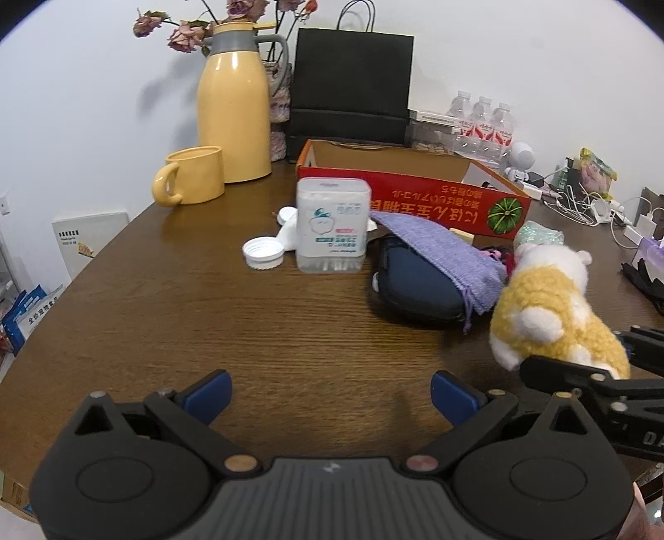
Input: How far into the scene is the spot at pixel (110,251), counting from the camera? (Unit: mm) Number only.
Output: 310
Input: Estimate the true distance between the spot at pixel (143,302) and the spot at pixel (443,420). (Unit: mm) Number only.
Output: 259
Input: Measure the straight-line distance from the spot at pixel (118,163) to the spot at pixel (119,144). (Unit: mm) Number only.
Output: 61
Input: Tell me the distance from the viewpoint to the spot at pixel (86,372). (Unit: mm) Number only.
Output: 173
